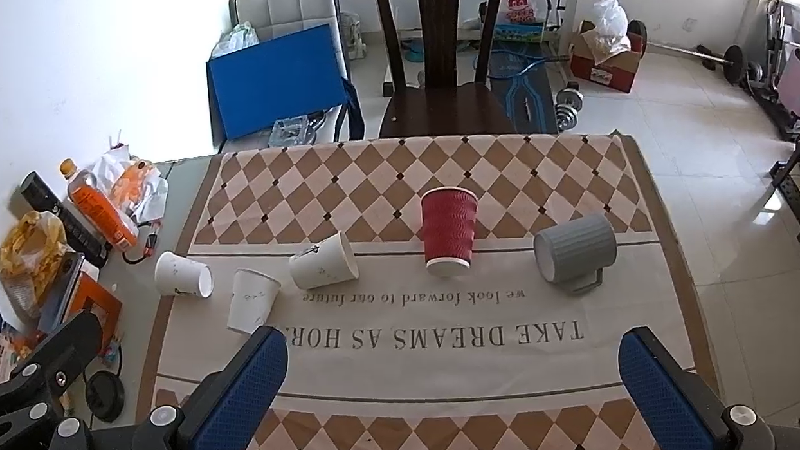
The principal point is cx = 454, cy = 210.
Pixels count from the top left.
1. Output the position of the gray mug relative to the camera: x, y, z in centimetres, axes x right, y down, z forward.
16.7, 5.2, 53.8
